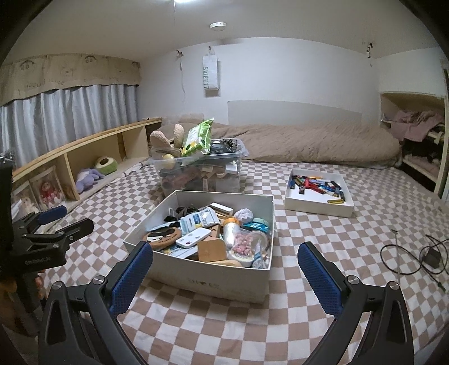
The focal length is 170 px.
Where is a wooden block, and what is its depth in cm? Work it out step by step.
Position in the image: (212, 250)
Edge pixels: (197, 250), (225, 247)
Span in the image = sqrt((225 - 197)^2 + (250 - 247)^2) = 28 px
True span: about 5.4 cm
Depth = focal length * true span / span in the image = 170 * 5.4 / 28 = 32.8 cm
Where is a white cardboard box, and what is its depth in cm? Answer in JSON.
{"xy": [213, 283], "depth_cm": 28.7}
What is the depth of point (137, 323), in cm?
23.5
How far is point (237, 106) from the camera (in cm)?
125.7
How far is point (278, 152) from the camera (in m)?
1.025
